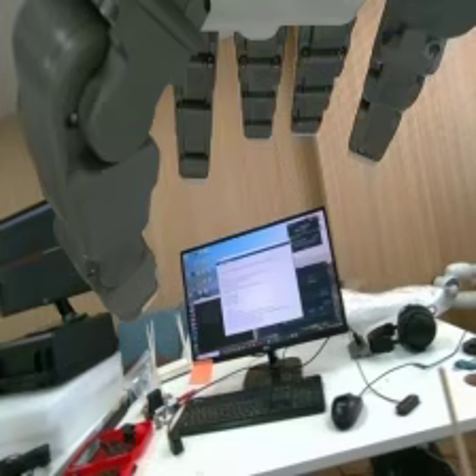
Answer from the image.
[request] Work out which of the keyboard at 304,398 and the monitor at 268,287 is closer to the camera.
[reply] The keyboard
[request] How long is the monitor at 268,287, as best you can tell?
[reply] Approx. 52.2 cm
